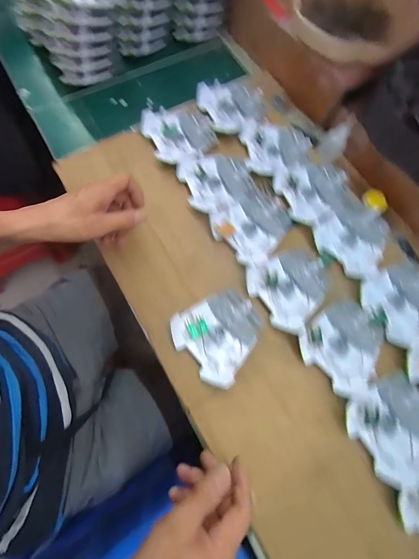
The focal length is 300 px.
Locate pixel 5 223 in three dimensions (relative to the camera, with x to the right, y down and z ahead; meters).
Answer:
(-0.231, -0.064, 0.311)

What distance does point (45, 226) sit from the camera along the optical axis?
1.016 feet

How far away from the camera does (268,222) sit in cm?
46.4

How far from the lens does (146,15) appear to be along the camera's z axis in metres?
0.47

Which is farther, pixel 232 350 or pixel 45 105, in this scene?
pixel 45 105

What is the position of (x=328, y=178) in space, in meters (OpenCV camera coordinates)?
(0.183, -0.164, 0.497)

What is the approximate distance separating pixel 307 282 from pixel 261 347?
11.4cm

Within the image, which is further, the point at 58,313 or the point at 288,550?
the point at 58,313

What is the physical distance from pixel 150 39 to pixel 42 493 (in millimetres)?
742

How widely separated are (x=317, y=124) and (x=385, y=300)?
317 mm

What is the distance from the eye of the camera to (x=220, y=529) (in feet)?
1.01

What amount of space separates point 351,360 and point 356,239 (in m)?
0.17

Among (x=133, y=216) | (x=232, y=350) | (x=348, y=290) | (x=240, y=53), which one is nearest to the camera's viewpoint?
(x=133, y=216)

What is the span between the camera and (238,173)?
478 millimetres

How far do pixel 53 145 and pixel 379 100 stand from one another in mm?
531

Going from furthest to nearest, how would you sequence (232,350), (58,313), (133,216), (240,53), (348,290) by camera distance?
(240,53), (58,313), (348,290), (232,350), (133,216)

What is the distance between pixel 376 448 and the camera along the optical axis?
405mm

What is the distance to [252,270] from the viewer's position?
1.421ft

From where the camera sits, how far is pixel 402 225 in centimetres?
51.6

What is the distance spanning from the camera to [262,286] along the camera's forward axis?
0.43 meters

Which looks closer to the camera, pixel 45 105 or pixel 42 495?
pixel 42 495

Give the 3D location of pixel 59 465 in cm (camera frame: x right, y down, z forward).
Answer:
(-21.1, 25.3, 41.7)

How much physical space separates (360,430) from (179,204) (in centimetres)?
37.6
